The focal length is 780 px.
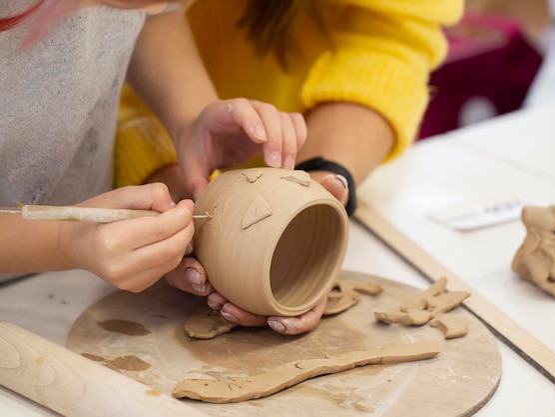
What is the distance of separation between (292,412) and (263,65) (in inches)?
27.6

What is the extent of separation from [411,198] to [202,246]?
49 centimetres

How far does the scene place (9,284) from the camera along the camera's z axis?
0.92 metres

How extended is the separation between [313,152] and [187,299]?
11.8 inches

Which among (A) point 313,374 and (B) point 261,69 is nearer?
(A) point 313,374

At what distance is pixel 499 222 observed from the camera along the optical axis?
1.08 meters

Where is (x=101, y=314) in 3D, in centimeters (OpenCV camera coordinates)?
(-19, 11, 83)

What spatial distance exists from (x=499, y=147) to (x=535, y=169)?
0.10 metres

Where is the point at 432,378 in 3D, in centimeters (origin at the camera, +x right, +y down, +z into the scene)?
(14, 16, 72)

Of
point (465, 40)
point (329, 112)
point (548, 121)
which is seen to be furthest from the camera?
point (465, 40)

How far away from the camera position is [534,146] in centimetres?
134

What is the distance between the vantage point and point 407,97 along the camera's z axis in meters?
1.13

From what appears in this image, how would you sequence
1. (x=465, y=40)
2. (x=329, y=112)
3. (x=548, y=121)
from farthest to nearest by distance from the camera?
(x=465, y=40)
(x=548, y=121)
(x=329, y=112)

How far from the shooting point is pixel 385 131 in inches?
43.7

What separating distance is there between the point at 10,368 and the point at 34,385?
33 millimetres

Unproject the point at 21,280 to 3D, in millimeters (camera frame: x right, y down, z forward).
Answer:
(-307, 86, 933)

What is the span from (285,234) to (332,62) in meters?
0.40

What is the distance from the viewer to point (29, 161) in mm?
870

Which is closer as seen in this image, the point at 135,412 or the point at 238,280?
the point at 135,412

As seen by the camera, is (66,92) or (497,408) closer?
(497,408)

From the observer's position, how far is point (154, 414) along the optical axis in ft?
2.02

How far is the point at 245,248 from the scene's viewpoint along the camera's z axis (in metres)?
0.72

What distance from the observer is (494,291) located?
915mm
